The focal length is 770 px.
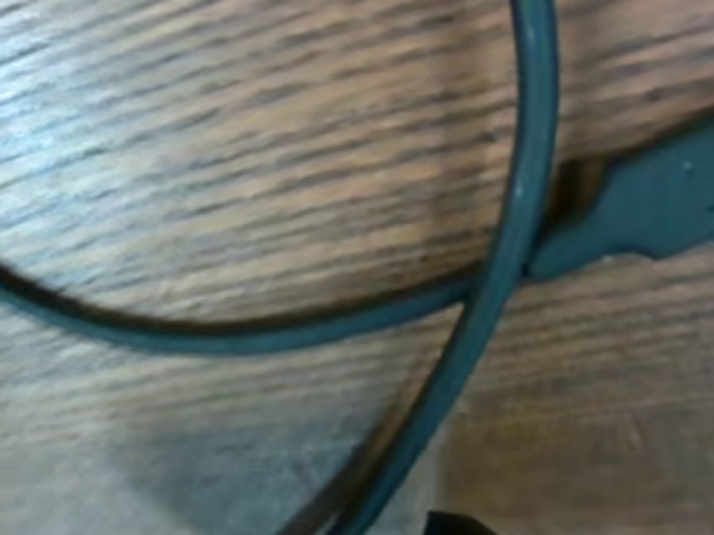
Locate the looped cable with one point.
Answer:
[151,328]

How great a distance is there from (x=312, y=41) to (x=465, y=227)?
1.15 inches

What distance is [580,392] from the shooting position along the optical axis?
0.102m

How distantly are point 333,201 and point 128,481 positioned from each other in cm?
5.4

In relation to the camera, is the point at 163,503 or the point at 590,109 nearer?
the point at 590,109

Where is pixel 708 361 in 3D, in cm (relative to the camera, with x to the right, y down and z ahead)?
(4.0, 1.1, 9.9)

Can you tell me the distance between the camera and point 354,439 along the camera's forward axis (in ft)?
0.352

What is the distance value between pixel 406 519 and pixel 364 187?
47 mm

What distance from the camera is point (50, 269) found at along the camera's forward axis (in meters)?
0.105

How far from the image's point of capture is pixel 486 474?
106 mm

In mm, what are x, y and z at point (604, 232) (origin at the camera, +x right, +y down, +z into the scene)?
(26, -4, 92)

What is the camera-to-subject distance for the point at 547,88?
87mm

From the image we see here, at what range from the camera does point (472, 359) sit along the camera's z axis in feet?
0.322

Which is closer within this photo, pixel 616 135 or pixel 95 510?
pixel 616 135

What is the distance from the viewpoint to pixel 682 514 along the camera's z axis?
10.5 cm

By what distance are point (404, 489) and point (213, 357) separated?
1.25 inches

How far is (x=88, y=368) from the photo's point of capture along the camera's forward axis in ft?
0.357
